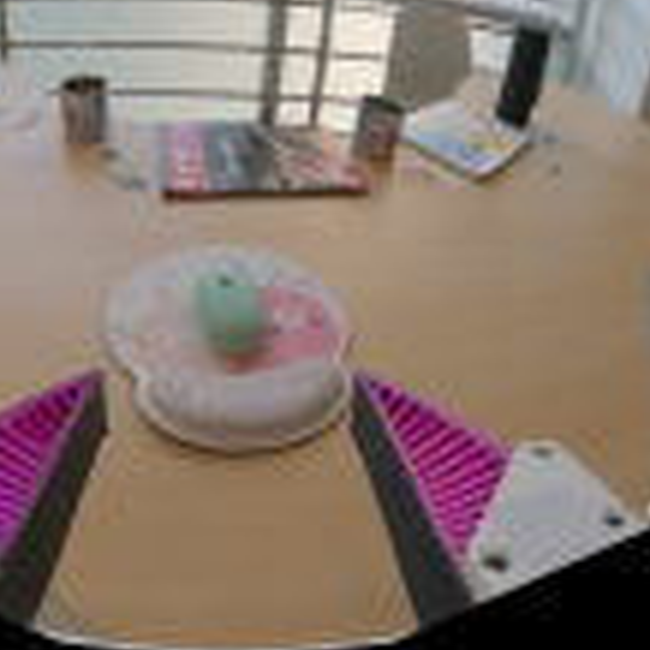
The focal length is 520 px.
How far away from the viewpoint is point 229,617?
12.02 inches

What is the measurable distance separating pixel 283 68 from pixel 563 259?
1.656 m

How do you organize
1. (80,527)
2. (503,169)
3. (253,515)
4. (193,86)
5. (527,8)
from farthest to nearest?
(527,8) > (193,86) > (503,169) > (253,515) > (80,527)

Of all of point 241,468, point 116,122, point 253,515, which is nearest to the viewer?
point 253,515

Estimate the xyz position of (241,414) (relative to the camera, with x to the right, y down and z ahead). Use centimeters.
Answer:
(-6.2, 7.1, 39.9)

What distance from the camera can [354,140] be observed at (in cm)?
75.2

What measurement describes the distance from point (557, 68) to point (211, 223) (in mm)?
2451

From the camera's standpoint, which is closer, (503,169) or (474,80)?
(503,169)

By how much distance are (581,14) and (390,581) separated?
8.659 feet

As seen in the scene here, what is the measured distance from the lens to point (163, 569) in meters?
0.319

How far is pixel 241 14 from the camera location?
1.752m

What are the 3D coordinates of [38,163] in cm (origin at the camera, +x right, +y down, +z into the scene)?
(-38.6, -20.5, 60.5)

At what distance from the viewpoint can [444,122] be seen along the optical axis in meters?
0.902

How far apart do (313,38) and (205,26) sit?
0.442 metres

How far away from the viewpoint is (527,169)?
0.842 metres

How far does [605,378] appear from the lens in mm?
519

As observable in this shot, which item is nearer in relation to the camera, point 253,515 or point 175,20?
point 253,515

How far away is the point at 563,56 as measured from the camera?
2220mm

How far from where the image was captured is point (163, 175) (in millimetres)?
627

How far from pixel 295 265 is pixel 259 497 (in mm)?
267

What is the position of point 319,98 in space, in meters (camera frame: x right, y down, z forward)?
(-0.006, -0.907, 1.976)

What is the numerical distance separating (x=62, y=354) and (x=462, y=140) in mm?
727

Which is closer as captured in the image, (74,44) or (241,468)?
(241,468)
